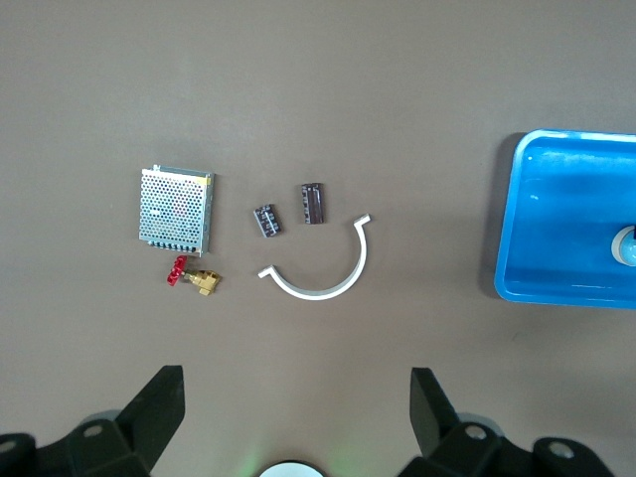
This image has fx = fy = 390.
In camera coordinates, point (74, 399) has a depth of 69.9 centimetres.
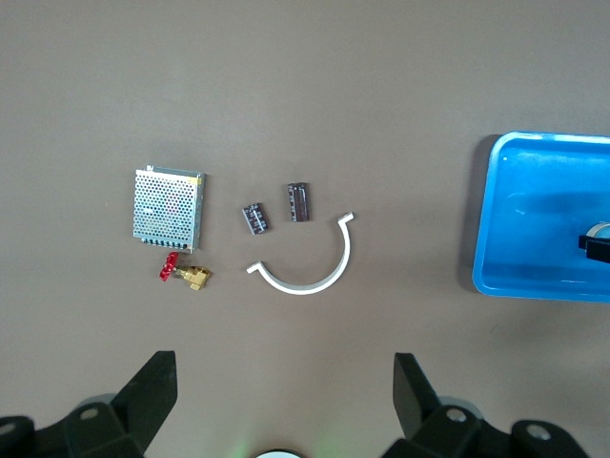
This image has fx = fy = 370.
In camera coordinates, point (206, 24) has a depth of 56.8 centimetres.
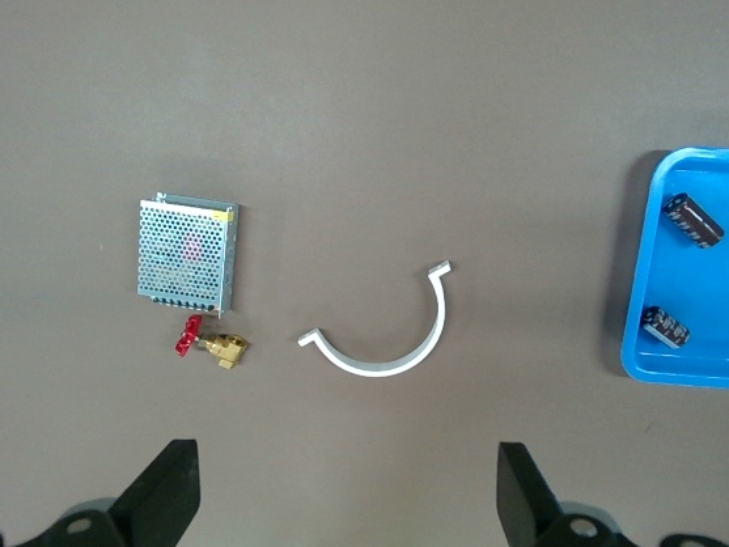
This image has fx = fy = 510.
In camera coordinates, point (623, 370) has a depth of 60.0 centimetres.
